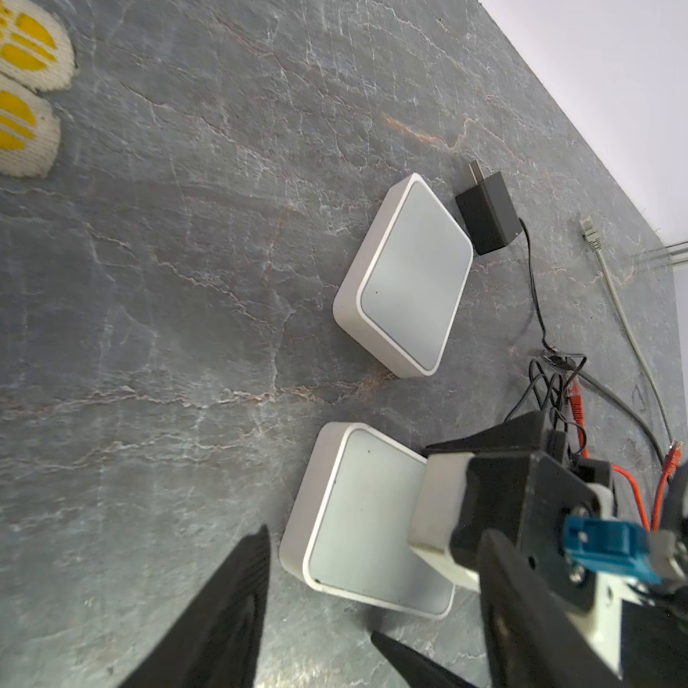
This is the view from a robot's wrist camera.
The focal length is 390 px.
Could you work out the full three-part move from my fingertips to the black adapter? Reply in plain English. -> The move is 96 millimeters right, 33 millimeters up and 239 millimeters forward.
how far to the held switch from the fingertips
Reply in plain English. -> The gap is 94 millimeters.
